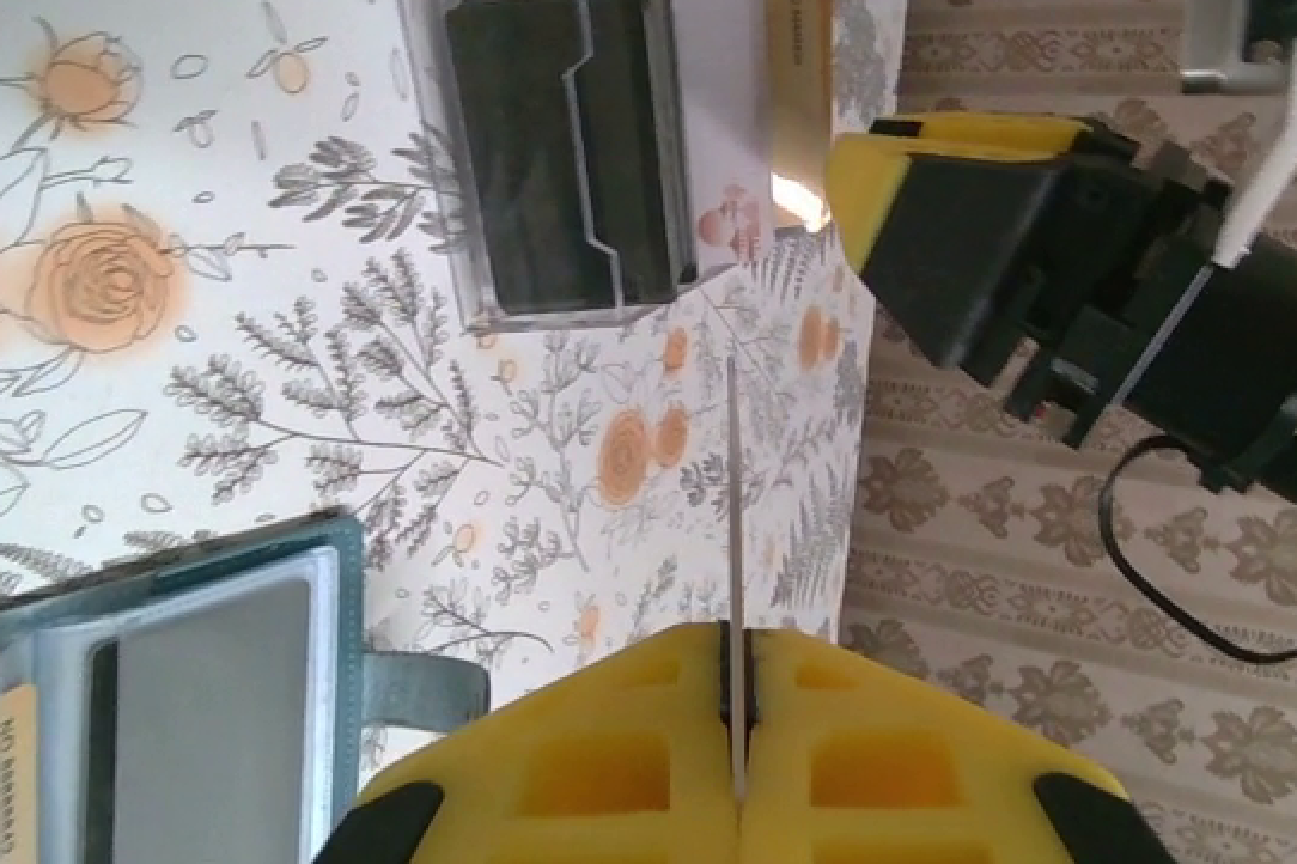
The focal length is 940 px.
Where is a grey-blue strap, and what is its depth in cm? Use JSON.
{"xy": [431, 692], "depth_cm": 25.4}
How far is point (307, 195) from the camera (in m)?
0.23
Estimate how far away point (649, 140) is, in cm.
26.3
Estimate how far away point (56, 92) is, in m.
0.17
